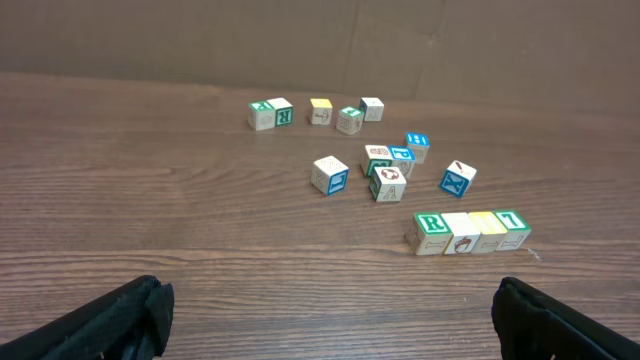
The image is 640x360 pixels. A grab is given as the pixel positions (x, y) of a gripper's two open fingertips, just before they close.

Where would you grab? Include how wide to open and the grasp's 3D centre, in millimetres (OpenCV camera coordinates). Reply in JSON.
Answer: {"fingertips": [[437, 174], [475, 193]], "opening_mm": 51, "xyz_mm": [173, 4, 416]}

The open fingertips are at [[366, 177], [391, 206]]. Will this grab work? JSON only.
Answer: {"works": true}

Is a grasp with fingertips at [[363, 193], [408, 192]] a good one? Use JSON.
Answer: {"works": true}

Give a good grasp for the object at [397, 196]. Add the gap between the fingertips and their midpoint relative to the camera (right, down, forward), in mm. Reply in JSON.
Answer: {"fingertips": [[356, 182], [415, 198]], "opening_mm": 71, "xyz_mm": [76, 11, 386]}

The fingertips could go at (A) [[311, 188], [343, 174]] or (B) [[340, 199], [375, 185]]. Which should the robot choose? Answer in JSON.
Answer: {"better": "A", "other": "misses"}

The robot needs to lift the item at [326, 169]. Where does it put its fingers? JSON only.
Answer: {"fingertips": [[301, 169], [355, 195]]}

